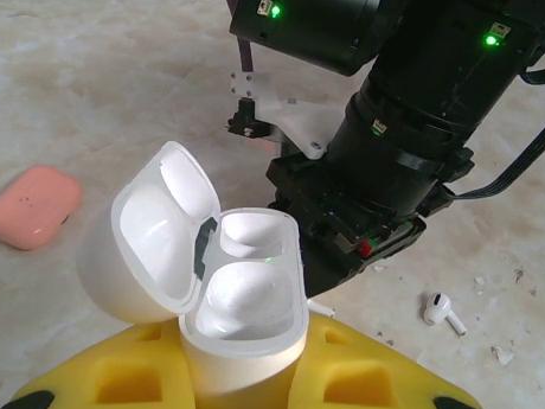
Prompt: 6 in: is the salmon-pink case seen at (26, 216) wider than that?
Response: no

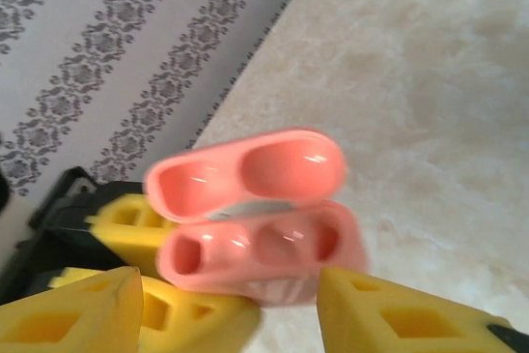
Prompt: 5 in: is the salmon-pink charging case seen at (267, 258) wider than that?
Response: no

